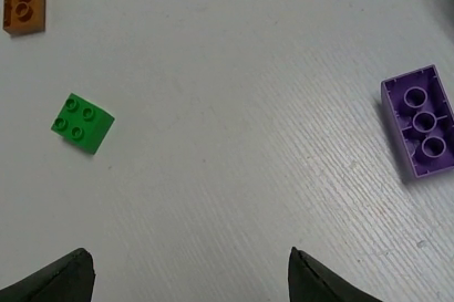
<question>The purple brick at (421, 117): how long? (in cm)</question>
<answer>6.3</answer>
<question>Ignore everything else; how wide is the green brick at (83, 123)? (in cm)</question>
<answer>3.6</answer>
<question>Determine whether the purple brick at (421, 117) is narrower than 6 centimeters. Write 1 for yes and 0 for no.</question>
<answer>1</answer>
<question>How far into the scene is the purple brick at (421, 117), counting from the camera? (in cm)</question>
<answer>26.1</answer>
